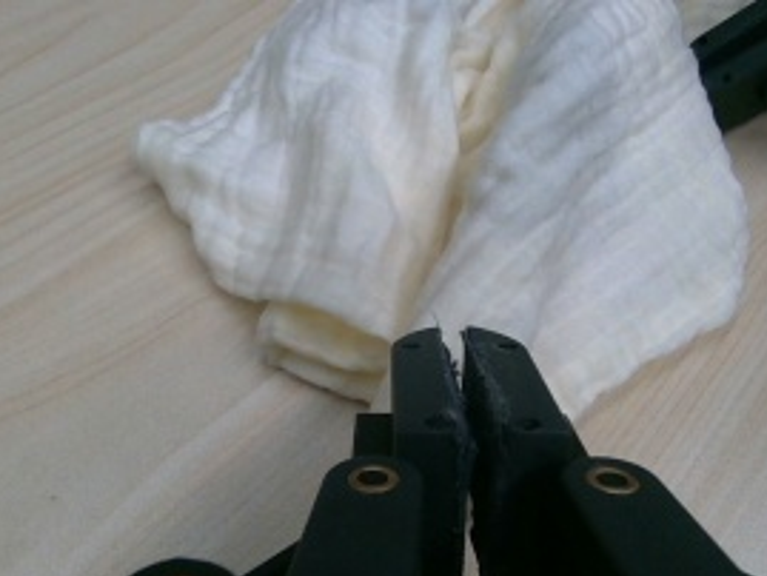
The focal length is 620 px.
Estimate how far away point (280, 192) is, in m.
0.17
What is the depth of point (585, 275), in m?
0.16
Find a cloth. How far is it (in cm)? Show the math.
Position in the image: (451, 163)
Endpoints: (172, 208), (742, 208)
Size in the image = 742 - 172 = 570 px
Actual size: about 16.2 cm
Distance from the camera = focal length * actual size / size in the image = 620 * 16.2 / 570 = 17.6 cm
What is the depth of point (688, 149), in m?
0.18
